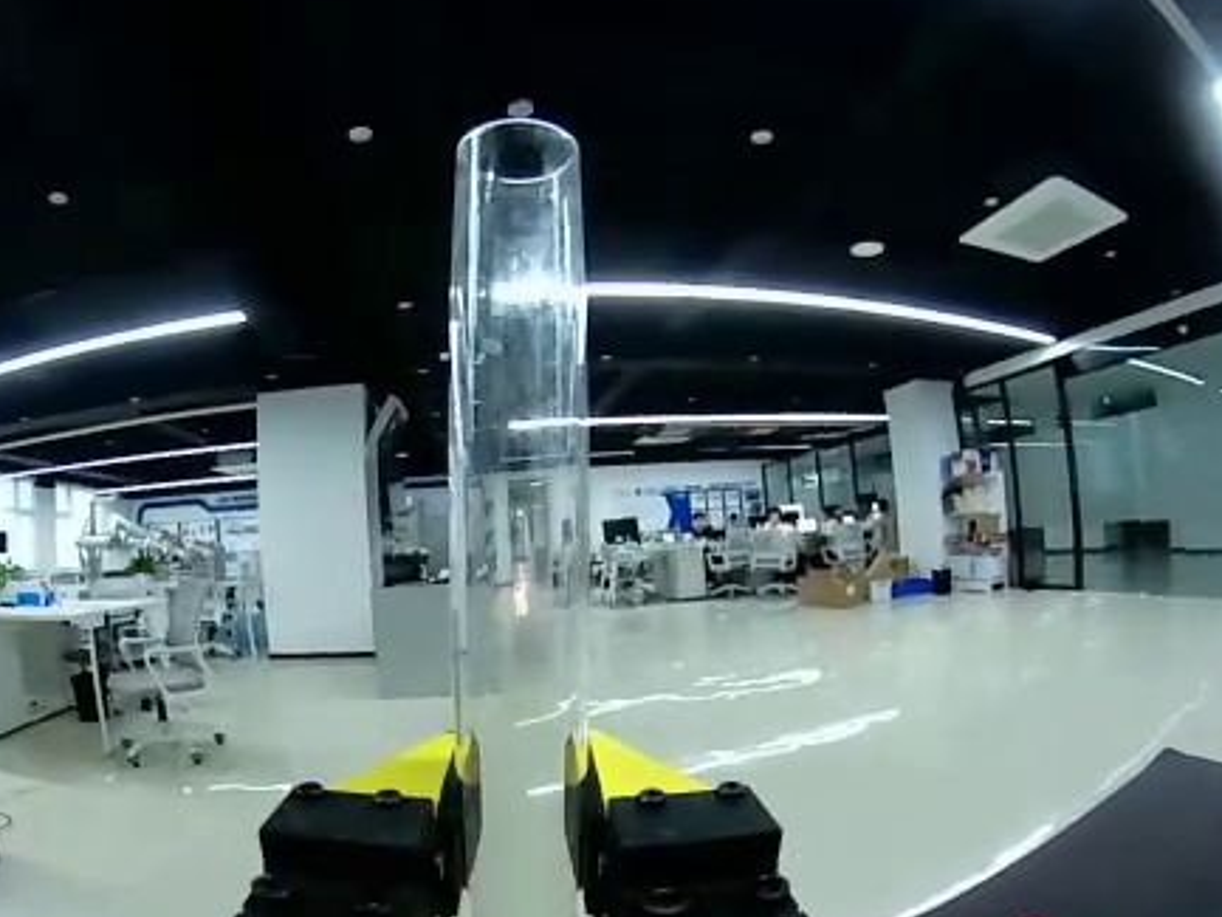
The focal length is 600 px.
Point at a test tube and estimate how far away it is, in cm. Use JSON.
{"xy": [515, 574], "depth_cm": 9.5}
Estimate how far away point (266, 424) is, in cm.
487.9
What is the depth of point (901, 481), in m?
5.717
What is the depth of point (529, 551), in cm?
9.5
